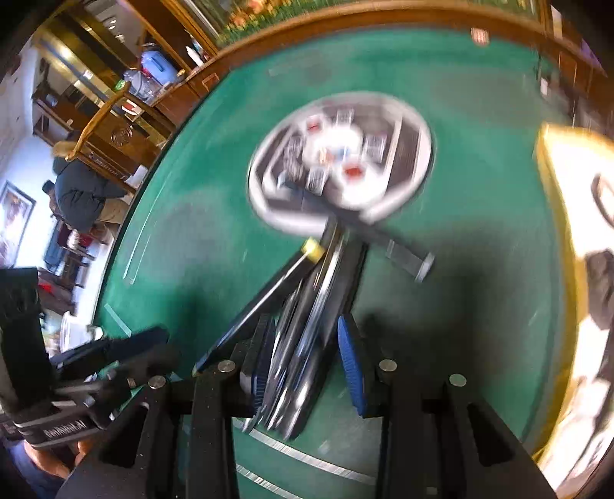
Along the camera's viewing axis, the point at column 368, row 407 is 0.064 metres out.
Along the camera's viewing axis, the point at column 382, row 412 is 0.063 metres out.
Along the camera's viewing axis, the point at column 272, row 369 is 0.149 metres out.
